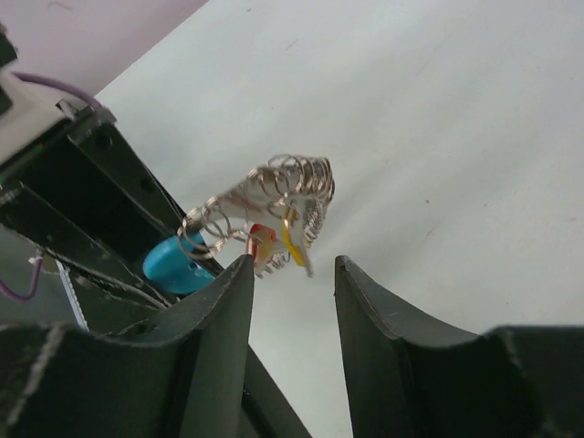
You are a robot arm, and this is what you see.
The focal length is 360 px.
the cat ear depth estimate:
can't see any cat ear
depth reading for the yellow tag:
19.4 cm
